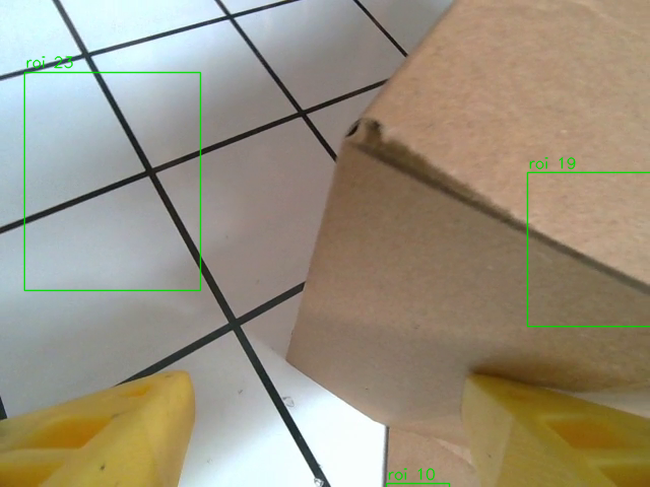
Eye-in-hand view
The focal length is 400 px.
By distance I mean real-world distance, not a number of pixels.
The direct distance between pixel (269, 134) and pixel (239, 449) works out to 0.173 meters.
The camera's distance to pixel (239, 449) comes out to 0.173 meters.
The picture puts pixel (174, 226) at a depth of 0.212 meters.
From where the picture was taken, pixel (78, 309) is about 0.187 meters away.
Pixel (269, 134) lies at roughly 0.246 meters from the camera.
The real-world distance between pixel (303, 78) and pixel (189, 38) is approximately 0.082 meters.
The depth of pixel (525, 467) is 0.068 meters.
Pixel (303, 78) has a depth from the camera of 0.270 meters.
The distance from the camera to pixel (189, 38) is 0.271 meters.
